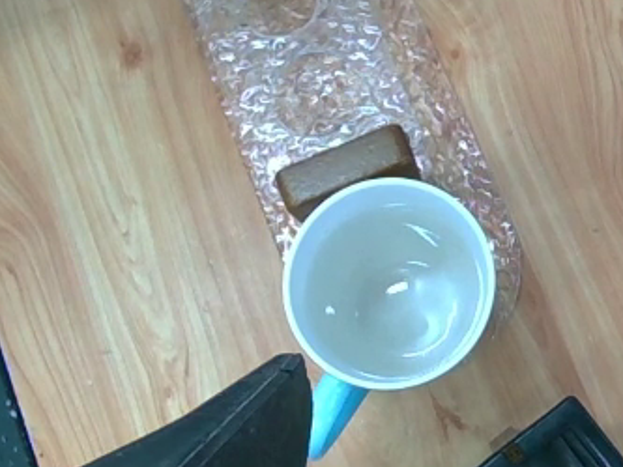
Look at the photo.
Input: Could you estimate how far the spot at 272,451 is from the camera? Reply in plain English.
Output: 12.4 cm from the camera.
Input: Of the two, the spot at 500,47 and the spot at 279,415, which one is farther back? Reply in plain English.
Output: The spot at 500,47 is the more distant one.
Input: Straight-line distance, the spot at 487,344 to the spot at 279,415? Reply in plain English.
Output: Around 29.2 cm.
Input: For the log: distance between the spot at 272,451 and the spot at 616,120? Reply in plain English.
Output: It's about 34.7 cm.
